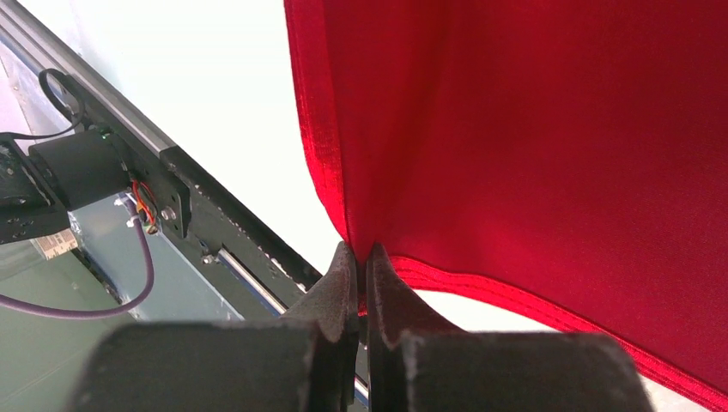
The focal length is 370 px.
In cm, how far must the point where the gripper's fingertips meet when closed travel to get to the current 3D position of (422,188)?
3.4

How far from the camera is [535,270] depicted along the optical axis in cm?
15.2

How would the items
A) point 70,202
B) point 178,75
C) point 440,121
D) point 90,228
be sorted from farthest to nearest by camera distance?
point 90,228
point 70,202
point 178,75
point 440,121

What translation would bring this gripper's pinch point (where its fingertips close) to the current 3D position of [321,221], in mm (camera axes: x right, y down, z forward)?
(-26, -8, 77)

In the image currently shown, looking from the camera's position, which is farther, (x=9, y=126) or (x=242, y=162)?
(x=9, y=126)

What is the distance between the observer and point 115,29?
274 mm

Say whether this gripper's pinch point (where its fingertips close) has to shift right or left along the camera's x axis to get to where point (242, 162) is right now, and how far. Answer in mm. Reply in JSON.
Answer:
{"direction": "left", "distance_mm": 83}

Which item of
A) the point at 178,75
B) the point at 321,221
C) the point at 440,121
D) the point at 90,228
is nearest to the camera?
the point at 440,121

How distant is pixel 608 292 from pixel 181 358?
5.96 inches

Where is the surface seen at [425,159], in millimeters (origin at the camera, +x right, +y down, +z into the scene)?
(22, -18, 141)

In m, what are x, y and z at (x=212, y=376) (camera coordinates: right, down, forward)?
(-0.013, 0.014, 0.030)

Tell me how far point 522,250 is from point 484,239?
0.050 ft

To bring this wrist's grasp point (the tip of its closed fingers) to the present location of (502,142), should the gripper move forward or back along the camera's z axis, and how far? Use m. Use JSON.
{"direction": "back", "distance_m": 0.020}

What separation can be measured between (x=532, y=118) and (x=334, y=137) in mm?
65

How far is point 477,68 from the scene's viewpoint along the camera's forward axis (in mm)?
121

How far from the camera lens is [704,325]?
12.2cm

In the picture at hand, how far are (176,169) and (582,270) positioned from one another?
30.3cm

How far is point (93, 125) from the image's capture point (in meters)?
0.349

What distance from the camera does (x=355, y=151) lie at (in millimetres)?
126

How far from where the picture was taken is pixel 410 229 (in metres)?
0.159

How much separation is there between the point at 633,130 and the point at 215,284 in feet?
1.197

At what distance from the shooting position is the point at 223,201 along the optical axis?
0.296m

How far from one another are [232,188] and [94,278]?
704mm

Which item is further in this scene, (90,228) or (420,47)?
(90,228)

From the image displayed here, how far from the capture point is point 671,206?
111mm

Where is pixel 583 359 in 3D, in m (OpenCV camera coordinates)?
(0.019, 0.013, 0.031)
